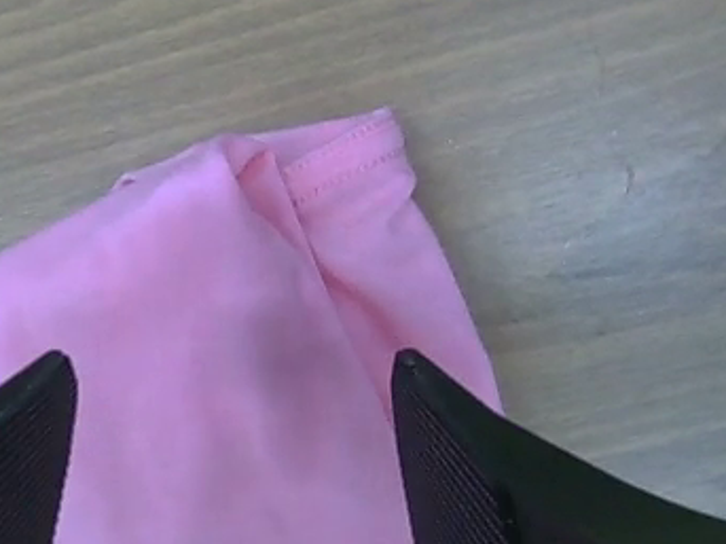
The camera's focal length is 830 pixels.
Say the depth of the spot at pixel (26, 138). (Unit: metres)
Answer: around 0.226 m
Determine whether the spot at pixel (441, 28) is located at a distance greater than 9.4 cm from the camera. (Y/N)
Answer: Y
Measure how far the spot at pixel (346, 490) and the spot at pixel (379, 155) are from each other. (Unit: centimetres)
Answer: around 8.3 cm
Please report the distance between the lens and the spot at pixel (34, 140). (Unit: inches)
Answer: around 8.9 in
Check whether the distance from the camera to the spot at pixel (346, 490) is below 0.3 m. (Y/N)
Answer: Y
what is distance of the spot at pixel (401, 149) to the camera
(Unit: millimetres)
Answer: around 207 mm
